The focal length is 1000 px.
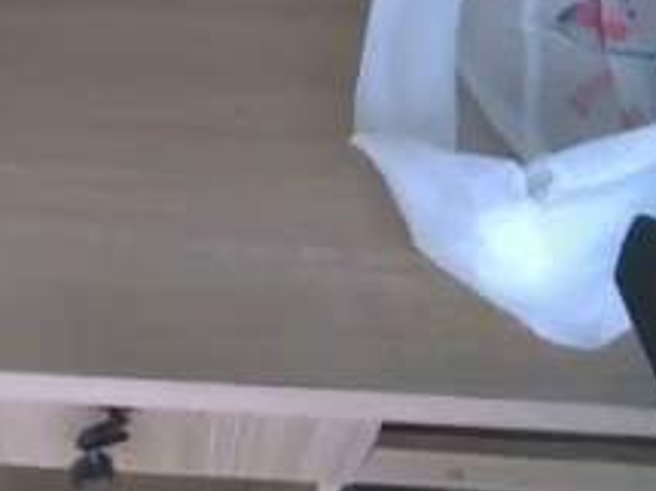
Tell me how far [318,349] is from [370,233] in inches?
3.22

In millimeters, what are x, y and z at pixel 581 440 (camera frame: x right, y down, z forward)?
(142, 114, 618)

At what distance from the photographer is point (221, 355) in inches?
19.80

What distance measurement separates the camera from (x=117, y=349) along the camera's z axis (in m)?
0.49

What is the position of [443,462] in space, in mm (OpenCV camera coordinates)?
(65, 128, 612)

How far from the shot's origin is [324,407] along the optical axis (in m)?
0.51

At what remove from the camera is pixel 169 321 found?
1.671 feet

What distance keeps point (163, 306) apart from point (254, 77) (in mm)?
177

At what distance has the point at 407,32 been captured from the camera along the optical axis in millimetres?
577

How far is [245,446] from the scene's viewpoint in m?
0.58

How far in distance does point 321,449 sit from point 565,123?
0.24m

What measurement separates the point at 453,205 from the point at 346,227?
4.04 inches

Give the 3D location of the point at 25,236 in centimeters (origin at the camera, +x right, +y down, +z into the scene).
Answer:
(-16.0, -0.4, 52.7)

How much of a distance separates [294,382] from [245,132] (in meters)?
0.17

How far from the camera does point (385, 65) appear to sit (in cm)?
56.3

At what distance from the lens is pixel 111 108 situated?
59.4cm

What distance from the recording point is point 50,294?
0.51 metres

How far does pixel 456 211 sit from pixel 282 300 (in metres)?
0.11
